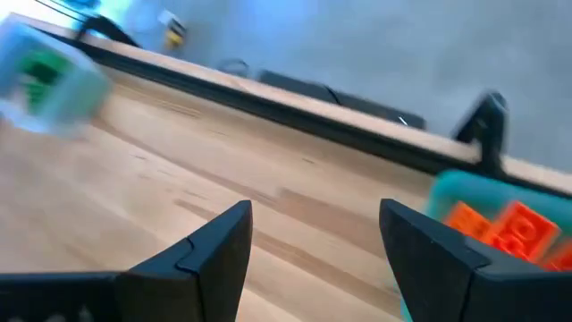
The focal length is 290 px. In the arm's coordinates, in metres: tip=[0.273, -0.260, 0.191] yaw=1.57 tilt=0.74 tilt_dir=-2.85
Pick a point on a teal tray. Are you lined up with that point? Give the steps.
Teal tray: pixel (483, 192)
Where the gripper would land if it went straight down: (353, 244)
Gap right in the image ≈ 0.116 m
Gap up in the image ≈ 0.039 m
Image right, in the arm's axes = (cos(yaw), sin(yaw)) = (cos(1.57), sin(1.57)) = (0.001, 1.000)
Image up, in the arm's axes = (-sin(yaw), cos(yaw)) = (-1.000, 0.001)
Move = gap right × image right + gap up × image up = 0.116 × (0.001, 1.000) + 0.039 × (-1.000, 0.001) = (-0.039, 0.116) m
New position = tip + move = (0.273, -0.260) + (-0.039, 0.116) = (0.234, -0.144) m
Distance to move = √((-0.039)² + 0.116²) = 0.122 m
Lined up (within 0.02 m)? 0.122 ≥ 0.02, so no
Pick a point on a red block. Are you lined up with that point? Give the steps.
Red block: pixel (523, 233)
Where the gripper would land if it went straight down: (353, 244)
Gap right in the image ≈ 0.140 m
Gap up in the image ≈ 0.005 m
Image right, in the arm's axes = (cos(yaw), sin(yaw)) = (cos(1.57), sin(1.57)) = (0.001, 1.000)
Image up, in the arm's axes = (-sin(yaw), cos(yaw)) = (-1.000, 0.001)
Move = gap right × image right + gap up × image up = 0.140 × (0.001, 1.000) + 0.005 × (-1.000, 0.001) = (-0.005, 0.140) m
New position = tip + move = (0.273, -0.260) + (-0.005, 0.140) = (0.268, -0.120) m
Distance to move = √((-0.005)² + 0.140²) = 0.140 m
Lined up (within 0.02 m)? 0.140 ≥ 0.02, so no
